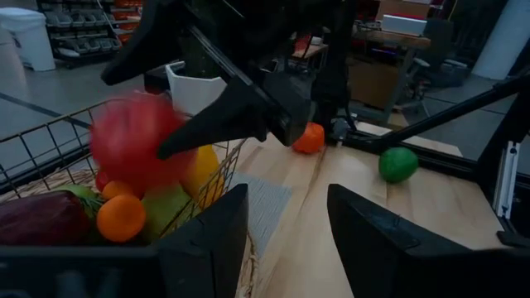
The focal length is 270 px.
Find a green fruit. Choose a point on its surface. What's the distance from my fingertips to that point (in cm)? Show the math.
Where the fingertips would meet: at (291, 198), depth: about 11.0 cm
Green fruit: at (398, 160), depth: about 52.3 cm
Ahead = object depth - fingertip depth = 52.3 - 11.0 = 41.3 cm
Right of the fingertips: about 24.8 cm
Down from the fingertips: about -0.2 cm
Distance = sqrt(ahead^2 + right^2 + down^2) = sqrt(41.3^2 + 24.8^2 + (-0.2)^2) = 48.2 cm
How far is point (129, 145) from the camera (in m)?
0.190
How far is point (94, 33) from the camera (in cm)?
361.9
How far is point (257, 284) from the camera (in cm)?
32.0
